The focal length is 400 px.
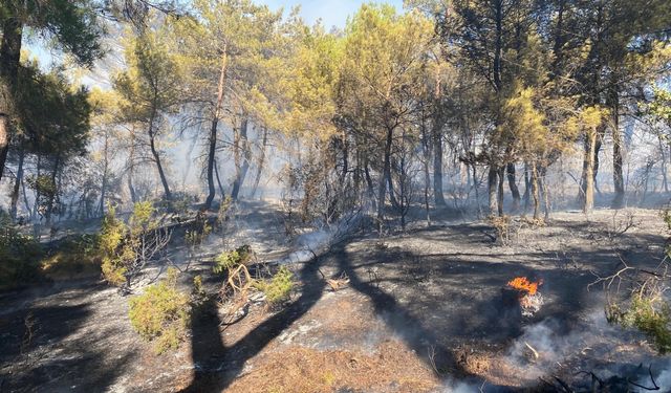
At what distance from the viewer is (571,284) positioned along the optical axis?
800cm

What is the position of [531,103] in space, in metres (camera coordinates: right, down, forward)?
(6.19, -2.96, 12.73)

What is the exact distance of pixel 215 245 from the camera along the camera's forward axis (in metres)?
16.6

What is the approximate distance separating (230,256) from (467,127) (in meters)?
11.0

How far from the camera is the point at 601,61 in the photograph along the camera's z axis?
14.5 meters

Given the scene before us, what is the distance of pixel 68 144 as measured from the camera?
1351cm

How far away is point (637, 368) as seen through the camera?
4914mm

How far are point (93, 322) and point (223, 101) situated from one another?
15.4 m

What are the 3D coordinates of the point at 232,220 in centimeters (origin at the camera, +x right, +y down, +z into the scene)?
(-529, 124, 2059)

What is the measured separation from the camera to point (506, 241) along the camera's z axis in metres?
12.0

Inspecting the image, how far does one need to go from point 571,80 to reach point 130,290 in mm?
15110

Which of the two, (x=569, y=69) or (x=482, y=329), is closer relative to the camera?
(x=482, y=329)

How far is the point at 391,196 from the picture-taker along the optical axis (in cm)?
1831

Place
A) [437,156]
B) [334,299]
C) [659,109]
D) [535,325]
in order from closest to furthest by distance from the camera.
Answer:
[659,109] < [535,325] < [334,299] < [437,156]

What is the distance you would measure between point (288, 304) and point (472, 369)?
428cm

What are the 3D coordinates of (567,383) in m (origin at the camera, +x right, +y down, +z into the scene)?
(2.86, 2.30, 4.96)

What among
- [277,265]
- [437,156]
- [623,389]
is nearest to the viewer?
[623,389]

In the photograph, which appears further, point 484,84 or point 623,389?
point 484,84

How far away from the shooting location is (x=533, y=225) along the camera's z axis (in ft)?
46.4

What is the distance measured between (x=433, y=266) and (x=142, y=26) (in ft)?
33.6

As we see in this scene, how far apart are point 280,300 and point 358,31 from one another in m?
10.2

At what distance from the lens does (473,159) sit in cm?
1381

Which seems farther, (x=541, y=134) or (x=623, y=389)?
(x=541, y=134)
